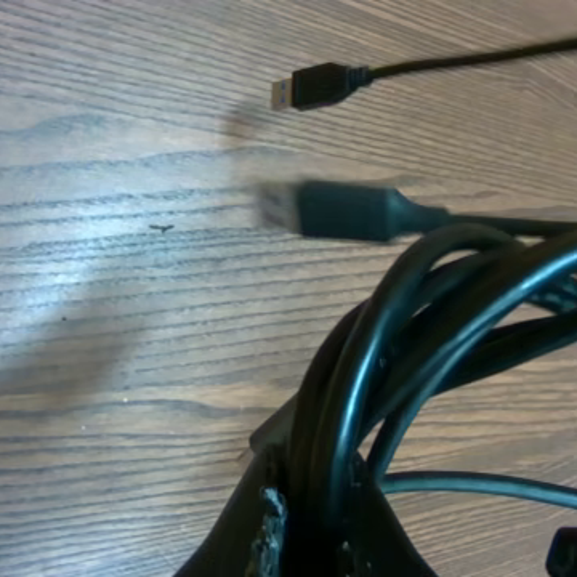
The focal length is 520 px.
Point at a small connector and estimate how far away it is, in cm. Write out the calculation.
Pixel: (322, 85)
Edges: (315, 66), (324, 104)
Apparent size = sqrt((324 - 315)^2 + (104 - 66)^2) = 39 px
Physical size: about 2.1 cm
Depth = focal length * physical size / apparent size = 520 * 2.1 / 39 = 28.0 cm
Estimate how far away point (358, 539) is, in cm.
6.2
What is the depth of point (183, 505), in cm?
23.6
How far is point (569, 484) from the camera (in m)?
0.390
